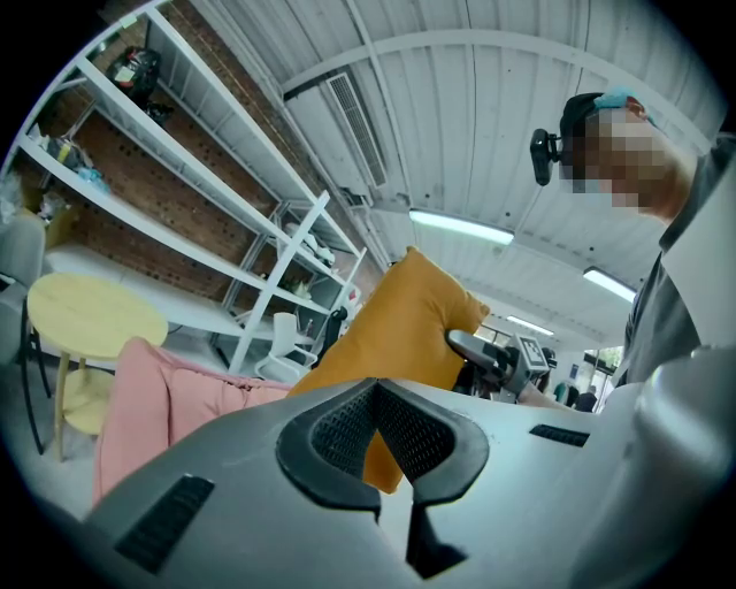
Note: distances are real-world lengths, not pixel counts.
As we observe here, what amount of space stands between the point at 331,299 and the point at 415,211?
1.479 meters

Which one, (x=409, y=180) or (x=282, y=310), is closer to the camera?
(x=409, y=180)

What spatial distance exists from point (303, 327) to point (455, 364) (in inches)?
88.89

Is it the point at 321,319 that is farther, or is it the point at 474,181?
the point at 321,319

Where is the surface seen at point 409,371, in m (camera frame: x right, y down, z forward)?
(0.044, 0.088, 0.190)

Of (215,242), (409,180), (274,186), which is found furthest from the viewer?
(409,180)

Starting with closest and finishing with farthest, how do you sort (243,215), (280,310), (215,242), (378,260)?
(243,215)
(215,242)
(280,310)
(378,260)

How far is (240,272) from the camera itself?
103.5 centimetres

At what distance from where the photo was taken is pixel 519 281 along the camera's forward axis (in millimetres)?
2607

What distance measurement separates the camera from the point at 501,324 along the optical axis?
458.7 cm

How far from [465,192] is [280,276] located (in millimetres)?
2108

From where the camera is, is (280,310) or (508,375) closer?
(508,375)

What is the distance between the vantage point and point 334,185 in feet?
6.675

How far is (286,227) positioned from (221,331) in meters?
1.120

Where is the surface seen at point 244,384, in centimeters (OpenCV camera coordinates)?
(-34.8, 24.5, 38.0)

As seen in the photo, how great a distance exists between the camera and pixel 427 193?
197.2 cm

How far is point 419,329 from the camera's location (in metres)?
0.210

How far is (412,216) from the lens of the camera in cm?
194.3

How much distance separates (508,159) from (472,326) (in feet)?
5.942

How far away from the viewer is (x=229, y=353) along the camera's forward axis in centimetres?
142.4

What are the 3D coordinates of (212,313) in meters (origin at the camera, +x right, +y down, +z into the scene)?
(-1.282, 0.147, 1.101)

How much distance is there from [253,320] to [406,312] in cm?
142.9

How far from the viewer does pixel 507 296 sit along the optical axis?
316.9cm
